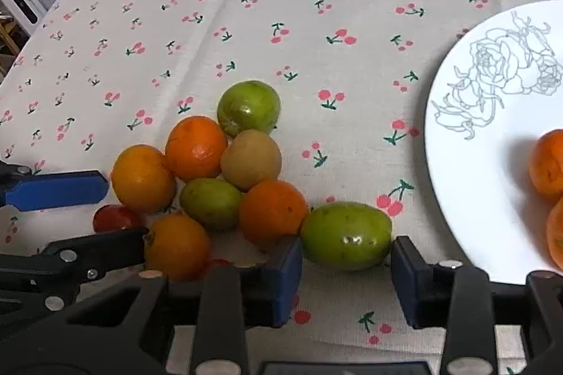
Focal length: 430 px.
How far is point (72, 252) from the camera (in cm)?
14.3
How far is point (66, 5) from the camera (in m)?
0.342
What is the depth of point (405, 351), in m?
0.151
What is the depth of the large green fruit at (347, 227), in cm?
15.2
